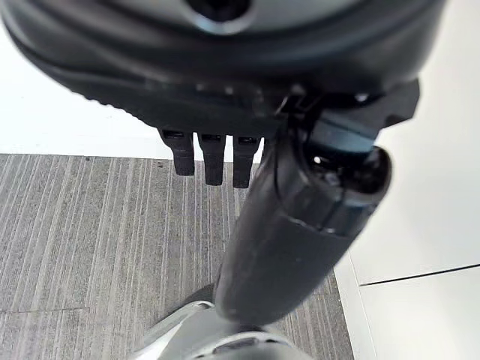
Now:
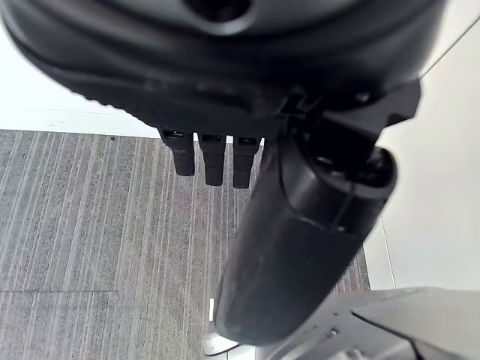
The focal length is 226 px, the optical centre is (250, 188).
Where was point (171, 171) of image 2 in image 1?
[145, 187]
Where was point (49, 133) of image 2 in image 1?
[23, 155]
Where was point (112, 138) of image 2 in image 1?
[87, 158]
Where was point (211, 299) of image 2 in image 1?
[186, 309]
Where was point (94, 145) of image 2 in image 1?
[68, 165]
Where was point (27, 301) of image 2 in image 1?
out of view
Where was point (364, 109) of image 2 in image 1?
on the gripper
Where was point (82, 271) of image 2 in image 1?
[51, 290]
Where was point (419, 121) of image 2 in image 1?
hidden
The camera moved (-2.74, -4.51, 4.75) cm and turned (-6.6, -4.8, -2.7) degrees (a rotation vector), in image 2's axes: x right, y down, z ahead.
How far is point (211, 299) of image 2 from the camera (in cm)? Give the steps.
In image 1: (186, 309)
Lens distortion: small
Without the rotation = (186, 309) rotated by (6.6, 4.8, 2.7) degrees = (204, 273)
Shift in y = 273 - 299 = -26 px
Pixels from centre = 273 - 188 = 85 px
Depth = (focal length * move down - pixels from centre * move ahead) / shift = (226 * (-4.51) - 85 * 4.75) / (-26) = (-1019.26 - 403.75) / (-26) = -1423.01 / (-26) = 54.7 cm
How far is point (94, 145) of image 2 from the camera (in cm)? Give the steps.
In image 1: (68, 165)
Lens distortion: small
Without the rotation = (68, 165) rotated by (6.6, 4.8, 2.7) degrees = (96, 133)
Shift in y = 133 - 145 = -12 px
Pixels from centre = 133 - 188 = -55 px
Depth = (focal length * move down - pixels from centre * move ahead) / shift = (226 * (-4.51) - (-55) * 4.75) / (-12) = (-1019.26 - (-261.25)) / (-12) = -758.01 / (-12) = 63.2 cm
